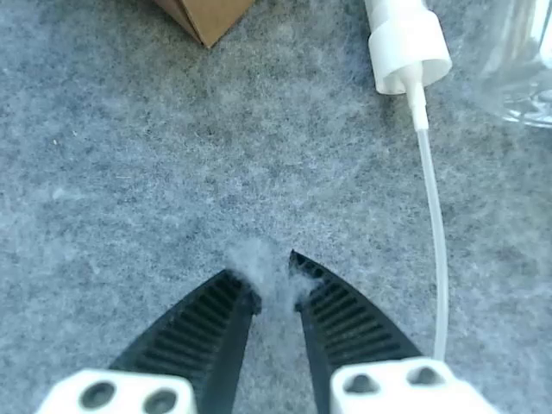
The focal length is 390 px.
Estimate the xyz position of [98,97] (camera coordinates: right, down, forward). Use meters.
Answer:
(-0.066, -0.040, 0.145)

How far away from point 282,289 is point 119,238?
0.062 meters

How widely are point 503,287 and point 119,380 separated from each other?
114 millimetres

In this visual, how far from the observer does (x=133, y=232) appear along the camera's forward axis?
14.0cm

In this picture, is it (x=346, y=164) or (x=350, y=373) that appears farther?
(x=346, y=164)

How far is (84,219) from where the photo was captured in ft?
0.468

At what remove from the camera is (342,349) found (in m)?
0.090

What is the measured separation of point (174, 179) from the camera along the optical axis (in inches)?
5.49

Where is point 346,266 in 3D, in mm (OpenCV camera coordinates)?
(24, 20, 130)

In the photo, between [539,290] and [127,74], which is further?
[127,74]

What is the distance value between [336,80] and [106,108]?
8.4 centimetres

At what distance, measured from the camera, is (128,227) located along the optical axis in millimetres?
141

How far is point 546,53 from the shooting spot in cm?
12.7

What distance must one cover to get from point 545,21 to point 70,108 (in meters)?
0.169

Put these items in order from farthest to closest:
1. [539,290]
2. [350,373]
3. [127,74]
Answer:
1. [127,74]
2. [539,290]
3. [350,373]

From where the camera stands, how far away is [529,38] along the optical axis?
12.8 centimetres

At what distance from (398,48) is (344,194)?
0.156 ft

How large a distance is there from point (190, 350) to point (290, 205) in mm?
61

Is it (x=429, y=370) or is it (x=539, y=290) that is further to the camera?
(x=539, y=290)

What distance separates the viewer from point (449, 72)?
0.131m

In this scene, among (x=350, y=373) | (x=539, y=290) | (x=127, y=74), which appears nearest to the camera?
(x=350, y=373)

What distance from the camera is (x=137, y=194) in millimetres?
141

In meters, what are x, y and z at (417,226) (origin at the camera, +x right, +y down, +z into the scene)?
(0.047, 0.007, 0.129)
